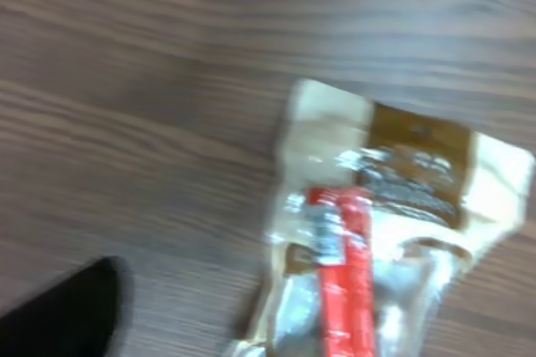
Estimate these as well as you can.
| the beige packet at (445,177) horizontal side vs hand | right |
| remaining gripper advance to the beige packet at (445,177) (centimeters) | 14.7 |
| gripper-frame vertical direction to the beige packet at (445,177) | down |
